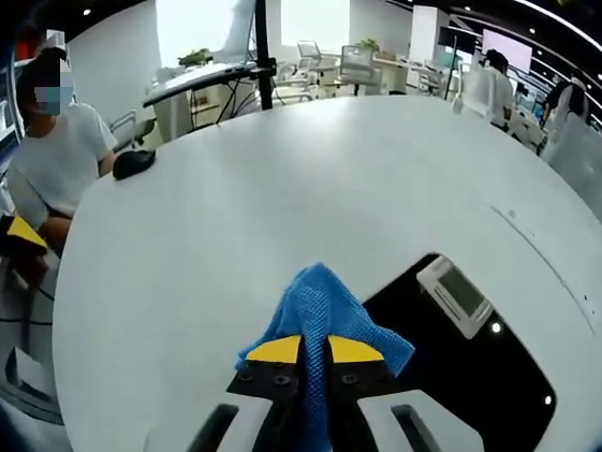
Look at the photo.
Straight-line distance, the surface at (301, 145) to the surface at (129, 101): 118.1 in.
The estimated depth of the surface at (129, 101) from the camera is 74.1 in.
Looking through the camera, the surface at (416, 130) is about 15.9 in away.
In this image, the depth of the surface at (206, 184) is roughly 11.0 in.
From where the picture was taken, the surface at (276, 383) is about 2.6 in away.
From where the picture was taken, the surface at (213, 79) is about 16.8 in away.
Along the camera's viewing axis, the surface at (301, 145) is 13.4 in out.
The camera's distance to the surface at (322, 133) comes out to 14.7 in.
